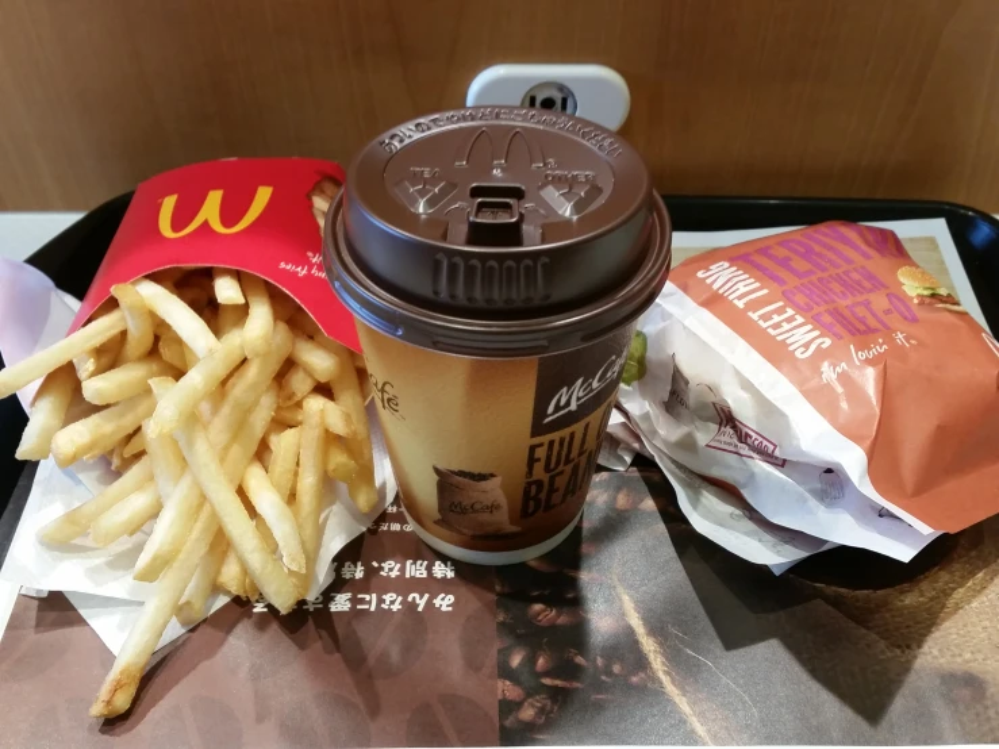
[INFO] required jaw opening for the mcdonald's coffee cup: 3 inches.
[INFO] the red fries carton range from camera: 16 inches.
[INFO] spatial distance the golden french fry at pixel (153, 621) to the mcdonald's coffee cup at pixel (498, 314): 5 inches.
[INFO] the golden french fry at pixel (153, 621) distance to camera: 14 inches.
[INFO] the mcdonald's coffee cup end-to-end length: 5 inches.
[INFO] lens-to-mcdonald's coffee cup distance: 13 inches.
